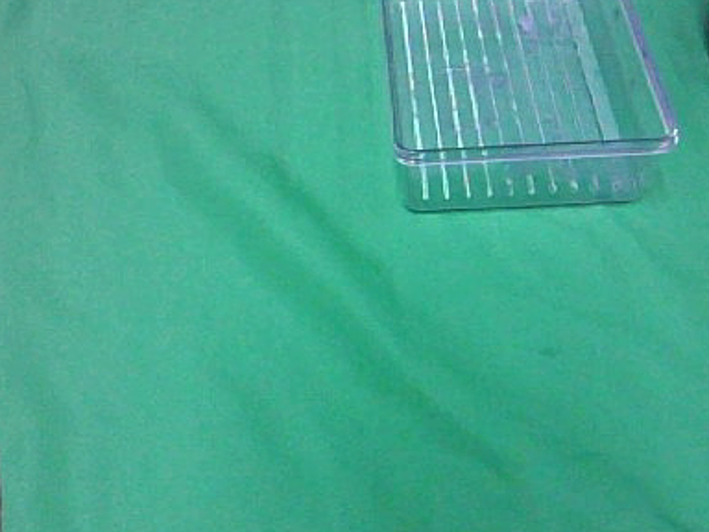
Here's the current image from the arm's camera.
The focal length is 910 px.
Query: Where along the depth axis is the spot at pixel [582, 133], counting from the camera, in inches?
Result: 19.2 inches
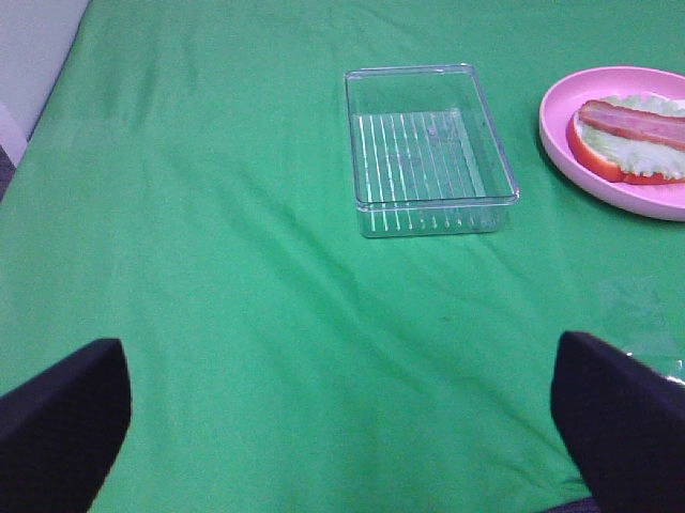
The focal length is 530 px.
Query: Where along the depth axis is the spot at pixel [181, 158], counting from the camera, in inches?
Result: 20.9 inches
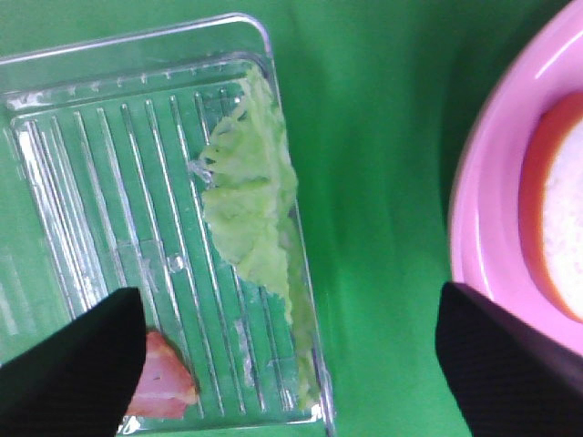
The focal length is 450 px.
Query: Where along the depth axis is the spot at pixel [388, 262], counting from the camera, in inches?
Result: 8.1 inches
